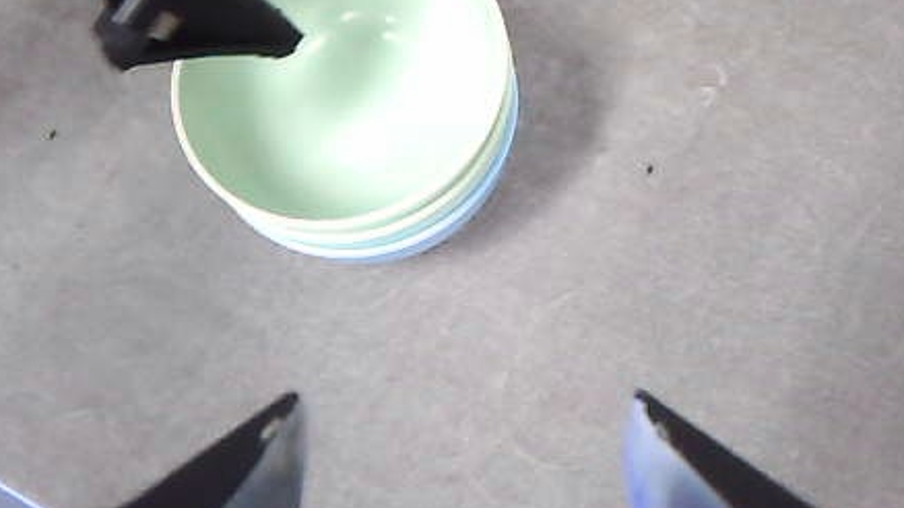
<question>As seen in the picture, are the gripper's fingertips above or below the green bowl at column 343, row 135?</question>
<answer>Below.</answer>
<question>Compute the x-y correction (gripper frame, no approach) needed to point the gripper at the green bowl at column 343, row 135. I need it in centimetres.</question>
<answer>Left 5.7 cm; down 4.0 cm.</answer>
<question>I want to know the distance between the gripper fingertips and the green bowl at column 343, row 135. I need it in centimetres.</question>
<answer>31.4 cm.</answer>
